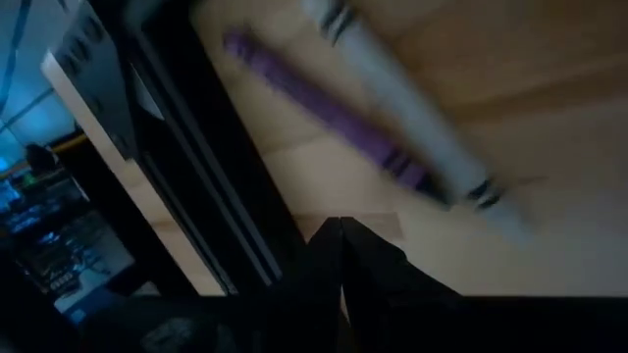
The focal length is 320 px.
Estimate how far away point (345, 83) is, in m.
0.095
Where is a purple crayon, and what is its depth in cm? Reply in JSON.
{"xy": [242, 45], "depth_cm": 10.6}
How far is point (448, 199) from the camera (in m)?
0.094
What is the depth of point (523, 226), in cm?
8.6
